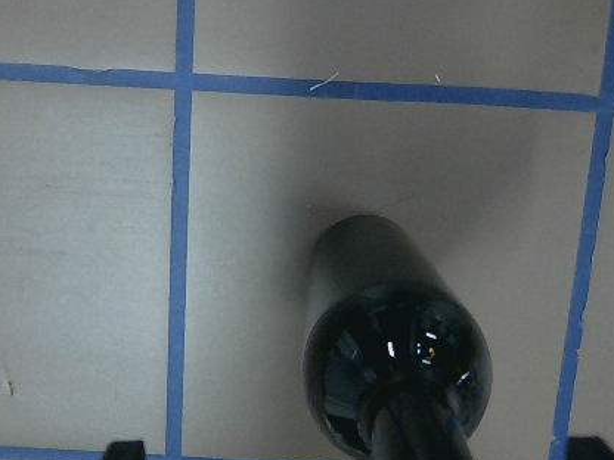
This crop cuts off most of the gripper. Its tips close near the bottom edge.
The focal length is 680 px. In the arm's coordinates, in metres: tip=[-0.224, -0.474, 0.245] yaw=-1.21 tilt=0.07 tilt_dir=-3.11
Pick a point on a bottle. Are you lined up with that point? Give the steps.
Bottle: pixel (397, 360)
Where the gripper would land: (337, 315)
Gap right in the image ≈ 0.020 m
Gap up in the image ≈ -0.009 m
Image right, in the arm's axes = (cos(yaw), sin(yaw)) = (cos(-1.21), sin(-1.21)) = (0.353, -0.936)
Image up, in the arm's axes = (-sin(yaw), cos(yaw)) = (0.936, 0.353)
Move = gap right × image right + gap up × image up = 0.020 × (0.353, -0.936) + (-0.009) × (0.936, 0.353) = (-0.001, -0.022) m
New position = tip + move = (-0.224, -0.474) + (-0.001, -0.022) = (-0.225, -0.496) m
Length of the move = √((-0.001)² + (-0.022)²) = 0.022 m
Lined up (within 0.02 m)? 0.022 ≥ 0.02, so no
